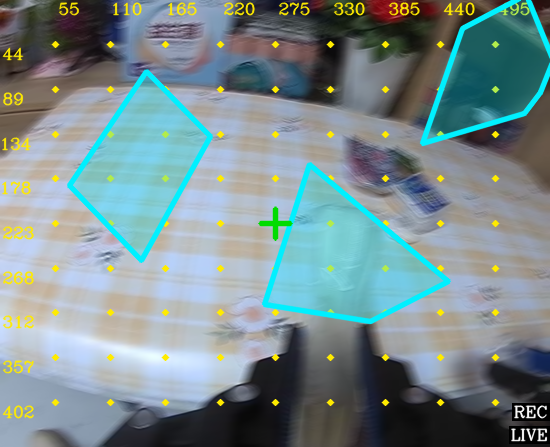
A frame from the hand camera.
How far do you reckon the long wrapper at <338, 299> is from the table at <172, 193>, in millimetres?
308 mm
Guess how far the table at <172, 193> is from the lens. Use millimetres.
386 mm
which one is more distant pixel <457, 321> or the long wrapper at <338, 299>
pixel <457, 321>
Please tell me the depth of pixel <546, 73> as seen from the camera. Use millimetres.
626 mm
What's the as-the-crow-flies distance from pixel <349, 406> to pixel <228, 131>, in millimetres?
481 mm
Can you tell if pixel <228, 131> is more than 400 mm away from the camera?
yes
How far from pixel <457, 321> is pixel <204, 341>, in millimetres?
263 mm
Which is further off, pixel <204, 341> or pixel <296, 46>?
pixel <296, 46>
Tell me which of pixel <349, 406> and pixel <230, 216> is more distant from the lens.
pixel <230, 216>
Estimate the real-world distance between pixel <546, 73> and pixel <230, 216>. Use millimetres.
966 mm
